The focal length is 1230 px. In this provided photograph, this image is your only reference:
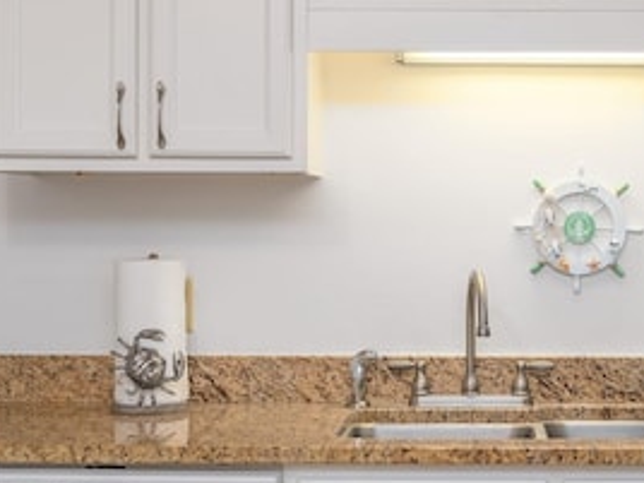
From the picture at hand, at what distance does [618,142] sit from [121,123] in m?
1.12

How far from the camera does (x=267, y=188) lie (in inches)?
114

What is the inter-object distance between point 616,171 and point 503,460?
0.88 meters

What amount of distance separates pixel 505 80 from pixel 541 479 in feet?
3.33

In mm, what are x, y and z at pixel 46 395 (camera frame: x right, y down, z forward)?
(-626, 354, 2940)

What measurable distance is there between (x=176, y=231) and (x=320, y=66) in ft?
1.68

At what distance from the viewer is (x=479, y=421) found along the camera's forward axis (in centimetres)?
271

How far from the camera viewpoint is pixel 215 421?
102 inches

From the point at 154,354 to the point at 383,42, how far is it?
0.83m

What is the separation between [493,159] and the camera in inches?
112

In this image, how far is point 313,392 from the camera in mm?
2871

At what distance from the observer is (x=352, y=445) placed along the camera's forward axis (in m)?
2.29

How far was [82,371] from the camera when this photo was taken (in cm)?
294

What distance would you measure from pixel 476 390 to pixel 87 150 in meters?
1.00

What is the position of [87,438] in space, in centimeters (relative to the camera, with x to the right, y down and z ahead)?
(-43, 37, 239)

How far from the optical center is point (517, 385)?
2.78m

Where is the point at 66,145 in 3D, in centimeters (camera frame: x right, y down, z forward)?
(-52, -20, 264)

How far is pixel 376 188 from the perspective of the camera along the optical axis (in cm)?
288
